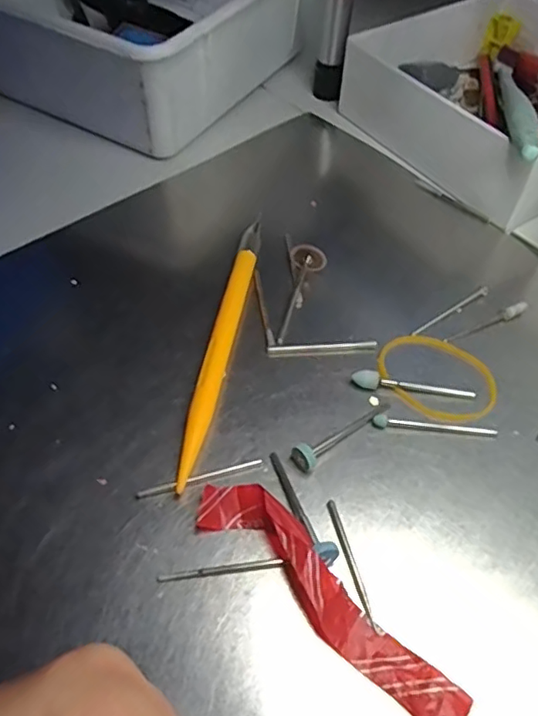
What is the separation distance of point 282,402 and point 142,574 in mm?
80

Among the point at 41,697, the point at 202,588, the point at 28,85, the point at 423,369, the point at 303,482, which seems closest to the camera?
the point at 41,697

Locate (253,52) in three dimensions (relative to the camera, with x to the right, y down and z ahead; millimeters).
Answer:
(-9, -170, 337)

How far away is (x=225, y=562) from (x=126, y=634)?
0.035 meters

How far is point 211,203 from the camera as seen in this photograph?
1.109ft

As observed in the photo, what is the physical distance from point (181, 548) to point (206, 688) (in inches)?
1.63

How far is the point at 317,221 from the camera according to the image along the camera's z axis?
418 millimetres

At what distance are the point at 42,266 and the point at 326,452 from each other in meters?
0.173

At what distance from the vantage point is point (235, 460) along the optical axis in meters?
0.203

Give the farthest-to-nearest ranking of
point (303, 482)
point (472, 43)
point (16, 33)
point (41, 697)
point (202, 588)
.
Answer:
point (472, 43), point (16, 33), point (303, 482), point (202, 588), point (41, 697)

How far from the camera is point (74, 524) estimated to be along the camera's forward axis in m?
0.189

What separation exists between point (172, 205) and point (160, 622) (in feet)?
0.731

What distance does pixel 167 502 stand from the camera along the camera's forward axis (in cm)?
19.4

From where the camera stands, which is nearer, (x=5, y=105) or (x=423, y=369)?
(x=423, y=369)

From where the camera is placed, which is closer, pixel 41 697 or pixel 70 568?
pixel 41 697

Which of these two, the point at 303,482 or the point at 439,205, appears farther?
the point at 439,205

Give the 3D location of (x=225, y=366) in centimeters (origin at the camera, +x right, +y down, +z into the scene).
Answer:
(-1.7, 0.4, 22.6)

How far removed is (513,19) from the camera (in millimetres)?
376

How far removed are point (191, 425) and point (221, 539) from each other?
0.137 ft

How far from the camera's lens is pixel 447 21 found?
0.362m

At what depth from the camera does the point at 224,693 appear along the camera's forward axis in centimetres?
15.9

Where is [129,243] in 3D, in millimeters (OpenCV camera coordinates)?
(-75, -61, 317)

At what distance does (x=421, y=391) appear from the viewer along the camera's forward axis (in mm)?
224
